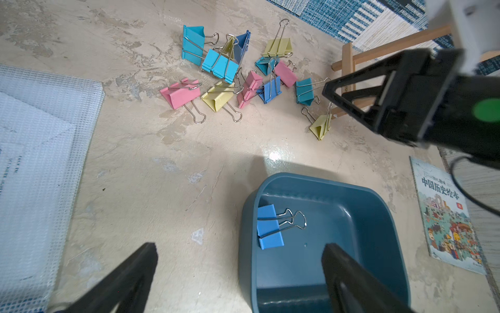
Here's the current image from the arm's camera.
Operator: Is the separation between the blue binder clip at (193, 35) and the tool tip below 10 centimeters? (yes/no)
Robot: no
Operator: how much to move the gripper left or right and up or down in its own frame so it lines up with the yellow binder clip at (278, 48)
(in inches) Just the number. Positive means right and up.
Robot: +2.8, +4.0
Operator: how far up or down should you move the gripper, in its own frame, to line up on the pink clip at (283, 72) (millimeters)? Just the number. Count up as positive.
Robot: +62
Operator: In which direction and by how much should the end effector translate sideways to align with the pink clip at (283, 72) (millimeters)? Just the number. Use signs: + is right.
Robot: +84
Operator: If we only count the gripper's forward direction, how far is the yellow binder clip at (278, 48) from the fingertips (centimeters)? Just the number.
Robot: 32.4
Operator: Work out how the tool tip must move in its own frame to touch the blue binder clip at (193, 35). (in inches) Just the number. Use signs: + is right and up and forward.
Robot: -2.8, +4.5, +9.4
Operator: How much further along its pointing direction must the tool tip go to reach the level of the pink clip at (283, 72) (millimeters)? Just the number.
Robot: 319
